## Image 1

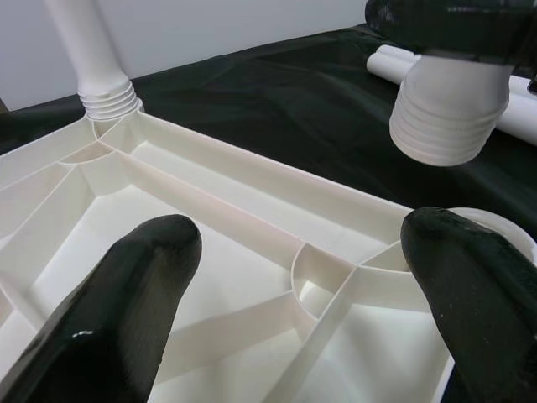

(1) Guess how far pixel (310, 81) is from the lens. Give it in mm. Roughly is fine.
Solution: Approx. 415 millimetres.
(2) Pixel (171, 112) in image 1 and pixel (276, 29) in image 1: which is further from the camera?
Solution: Pixel (276, 29) in image 1.
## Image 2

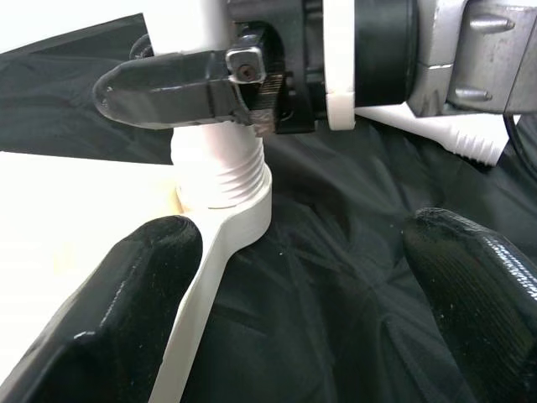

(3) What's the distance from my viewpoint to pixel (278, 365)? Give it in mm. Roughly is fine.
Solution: Approx. 173 millimetres.
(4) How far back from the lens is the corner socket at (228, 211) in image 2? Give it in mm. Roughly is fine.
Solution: Approx. 203 millimetres.
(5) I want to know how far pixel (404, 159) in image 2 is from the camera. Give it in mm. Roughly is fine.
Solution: Approx. 280 millimetres.
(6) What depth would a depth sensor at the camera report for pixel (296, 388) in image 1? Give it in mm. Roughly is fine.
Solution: Approx. 151 millimetres.
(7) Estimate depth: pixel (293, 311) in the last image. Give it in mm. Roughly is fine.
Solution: Approx. 193 millimetres.
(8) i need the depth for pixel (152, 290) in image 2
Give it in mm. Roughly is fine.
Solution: Approx. 69 millimetres.
